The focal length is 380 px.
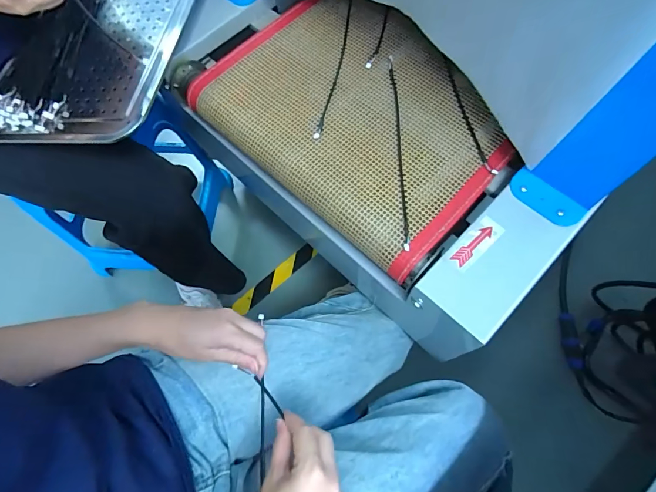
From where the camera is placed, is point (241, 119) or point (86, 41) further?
point (86, 41)

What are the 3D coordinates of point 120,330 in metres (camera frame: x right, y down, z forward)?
(-0.195, 0.079, 0.352)

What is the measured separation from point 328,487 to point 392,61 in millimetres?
498

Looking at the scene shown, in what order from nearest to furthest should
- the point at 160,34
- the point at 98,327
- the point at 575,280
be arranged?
1. the point at 98,327
2. the point at 160,34
3. the point at 575,280

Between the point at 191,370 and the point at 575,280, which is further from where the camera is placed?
the point at 575,280

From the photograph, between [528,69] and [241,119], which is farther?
[241,119]

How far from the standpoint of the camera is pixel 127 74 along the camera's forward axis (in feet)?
1.701

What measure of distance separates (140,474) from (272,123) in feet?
1.327

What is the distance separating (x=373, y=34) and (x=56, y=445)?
58.4 cm

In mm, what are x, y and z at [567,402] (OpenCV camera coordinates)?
(574, 376, 902)

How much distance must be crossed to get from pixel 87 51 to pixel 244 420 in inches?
22.33

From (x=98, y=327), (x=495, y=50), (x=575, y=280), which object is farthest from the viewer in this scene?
(x=575, y=280)

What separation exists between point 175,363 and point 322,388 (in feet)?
0.589

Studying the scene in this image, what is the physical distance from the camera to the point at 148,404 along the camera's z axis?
0.393 metres

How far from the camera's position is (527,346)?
0.988m

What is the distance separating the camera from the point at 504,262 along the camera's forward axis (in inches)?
15.42

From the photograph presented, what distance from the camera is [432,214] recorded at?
0.427 m

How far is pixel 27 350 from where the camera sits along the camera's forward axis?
0.329 meters

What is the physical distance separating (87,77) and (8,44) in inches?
5.14

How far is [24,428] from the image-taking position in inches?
10.92

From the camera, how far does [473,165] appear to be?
0.450m

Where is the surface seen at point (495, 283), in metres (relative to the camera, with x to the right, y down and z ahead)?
(0.171, 0.038, 0.385)

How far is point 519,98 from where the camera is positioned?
399 mm
